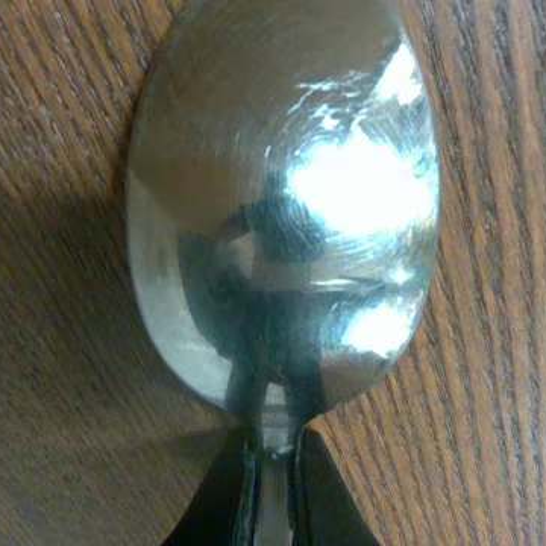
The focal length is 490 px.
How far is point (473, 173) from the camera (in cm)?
7.4
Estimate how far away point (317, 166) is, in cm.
7.1
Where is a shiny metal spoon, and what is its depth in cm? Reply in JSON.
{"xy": [284, 158], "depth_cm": 7.0}
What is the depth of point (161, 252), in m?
0.076
